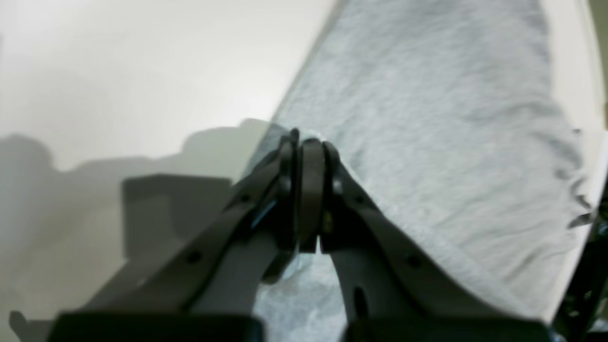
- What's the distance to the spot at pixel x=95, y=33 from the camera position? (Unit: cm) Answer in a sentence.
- The scene depth at the spot at pixel x=95, y=33 is 11.6 cm.
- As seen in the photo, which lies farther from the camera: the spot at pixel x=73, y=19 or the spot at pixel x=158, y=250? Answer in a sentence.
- Between the spot at pixel x=158, y=250 and the spot at pixel x=73, y=19, the one that lies farther from the camera is the spot at pixel x=158, y=250.
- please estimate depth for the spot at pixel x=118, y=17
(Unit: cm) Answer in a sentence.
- The distance between the lens and the spot at pixel x=118, y=17 is 11.9 cm.
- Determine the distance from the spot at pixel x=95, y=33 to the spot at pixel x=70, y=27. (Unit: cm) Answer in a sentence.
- The real-world distance between the spot at pixel x=95, y=33 and the spot at pixel x=70, y=27 is approximately 0.9 cm.
